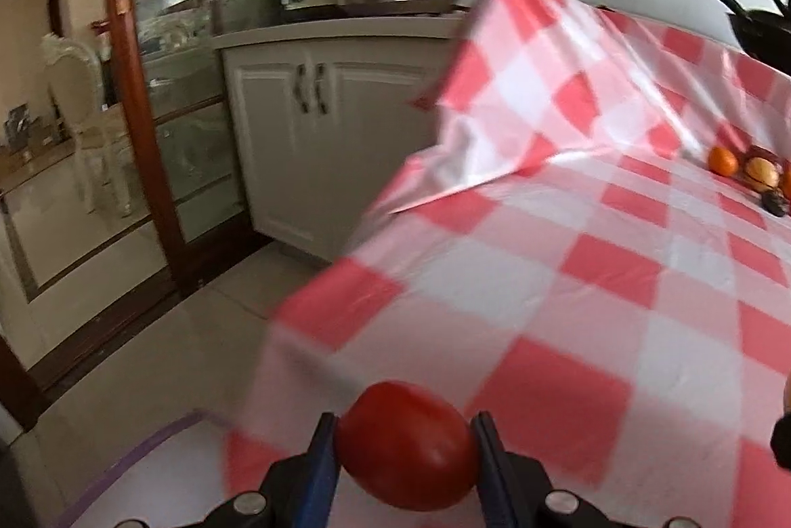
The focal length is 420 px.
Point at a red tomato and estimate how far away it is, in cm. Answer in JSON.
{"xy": [408, 446], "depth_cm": 9.9}
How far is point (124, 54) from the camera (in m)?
0.79
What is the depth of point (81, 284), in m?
1.33
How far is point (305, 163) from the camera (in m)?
1.03
